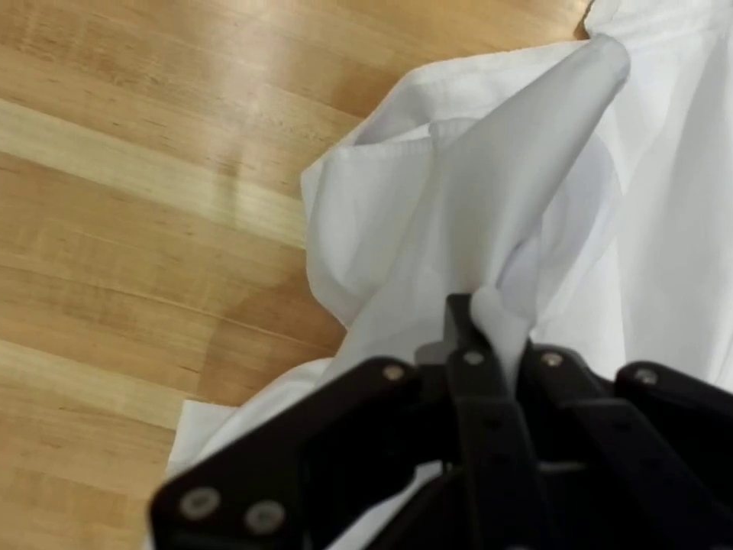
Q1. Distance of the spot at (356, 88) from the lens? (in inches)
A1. 12 inches

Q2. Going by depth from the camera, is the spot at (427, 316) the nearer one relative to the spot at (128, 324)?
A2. Yes

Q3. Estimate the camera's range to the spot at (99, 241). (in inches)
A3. 12 inches

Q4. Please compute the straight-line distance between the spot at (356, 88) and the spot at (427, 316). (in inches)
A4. 7 inches

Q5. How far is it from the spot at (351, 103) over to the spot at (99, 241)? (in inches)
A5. 6 inches

